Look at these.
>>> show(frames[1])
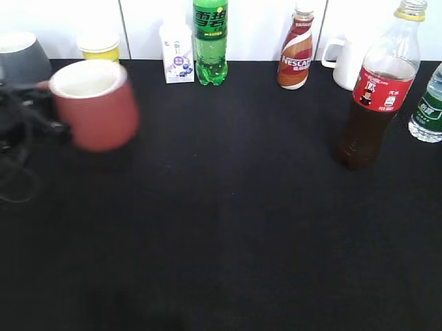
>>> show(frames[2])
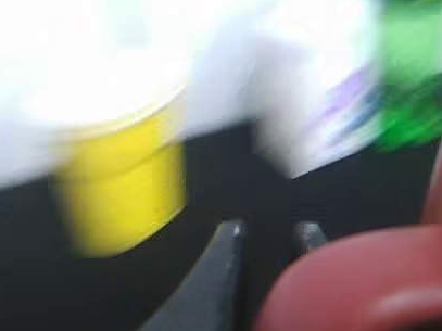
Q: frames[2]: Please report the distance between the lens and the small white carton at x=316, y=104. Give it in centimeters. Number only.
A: 32.7
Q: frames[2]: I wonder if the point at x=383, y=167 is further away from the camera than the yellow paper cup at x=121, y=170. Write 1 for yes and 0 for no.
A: 1
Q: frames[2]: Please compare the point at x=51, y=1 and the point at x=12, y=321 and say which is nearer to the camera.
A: point at x=12, y=321
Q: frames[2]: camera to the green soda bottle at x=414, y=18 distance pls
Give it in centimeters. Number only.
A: 32.2
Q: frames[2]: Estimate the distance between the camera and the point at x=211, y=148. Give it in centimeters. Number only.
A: 38.3
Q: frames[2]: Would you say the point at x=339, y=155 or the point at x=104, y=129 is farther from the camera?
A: point at x=339, y=155
